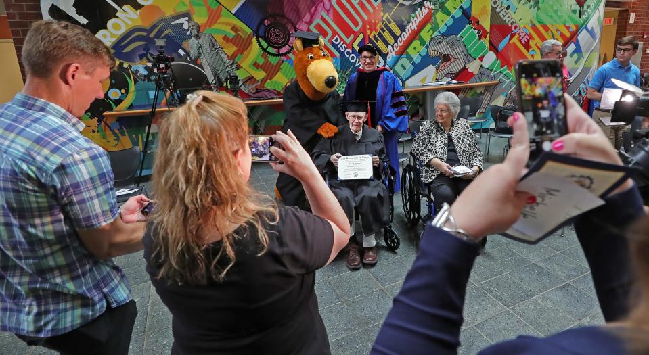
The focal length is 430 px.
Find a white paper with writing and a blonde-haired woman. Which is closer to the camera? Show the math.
White paper with writing: at (550, 205), depth ≈ 66.1 cm
Blonde-haired woman: at (237, 237), depth ≈ 103.5 cm
Compare the depths: 66.1 < 103.5
Answer: white paper with writing
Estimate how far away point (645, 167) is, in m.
0.76
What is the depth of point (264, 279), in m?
1.06
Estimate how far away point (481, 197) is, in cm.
64.9
